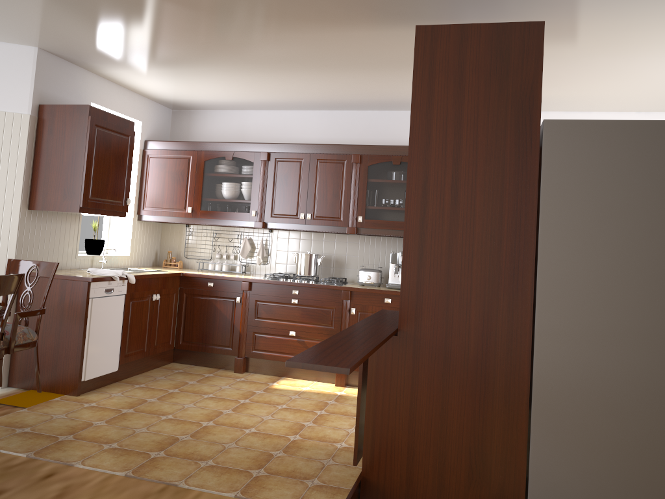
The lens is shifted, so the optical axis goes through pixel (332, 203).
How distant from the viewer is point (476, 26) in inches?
102

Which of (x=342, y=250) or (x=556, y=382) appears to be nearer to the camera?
(x=556, y=382)

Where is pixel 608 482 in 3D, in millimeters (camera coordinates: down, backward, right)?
(1117, -2300, 1104)

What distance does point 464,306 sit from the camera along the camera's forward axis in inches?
98.4

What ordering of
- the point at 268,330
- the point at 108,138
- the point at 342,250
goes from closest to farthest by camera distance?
the point at 108,138 < the point at 268,330 < the point at 342,250

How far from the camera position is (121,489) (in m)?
2.58

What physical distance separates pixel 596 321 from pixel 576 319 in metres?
0.08

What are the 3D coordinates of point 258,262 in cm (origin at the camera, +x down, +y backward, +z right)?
(57, -553, -72)

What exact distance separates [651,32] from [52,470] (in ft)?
12.6

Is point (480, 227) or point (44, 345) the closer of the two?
point (480, 227)

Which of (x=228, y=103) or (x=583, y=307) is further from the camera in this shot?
(x=228, y=103)

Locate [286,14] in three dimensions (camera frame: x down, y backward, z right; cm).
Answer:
(-108, -329, -26)

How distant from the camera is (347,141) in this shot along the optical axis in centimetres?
549

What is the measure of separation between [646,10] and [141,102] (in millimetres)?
4274

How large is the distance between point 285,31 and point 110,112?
91.8 inches

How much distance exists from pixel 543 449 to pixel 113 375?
3.20m

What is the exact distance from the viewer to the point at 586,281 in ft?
7.82

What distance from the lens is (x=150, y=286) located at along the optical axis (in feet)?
15.5

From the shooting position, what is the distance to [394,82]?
4493mm

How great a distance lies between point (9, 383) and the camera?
13.3 ft

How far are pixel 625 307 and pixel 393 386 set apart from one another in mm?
1026

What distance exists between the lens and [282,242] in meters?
5.57

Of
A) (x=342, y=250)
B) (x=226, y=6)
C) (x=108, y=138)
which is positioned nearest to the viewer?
(x=226, y=6)
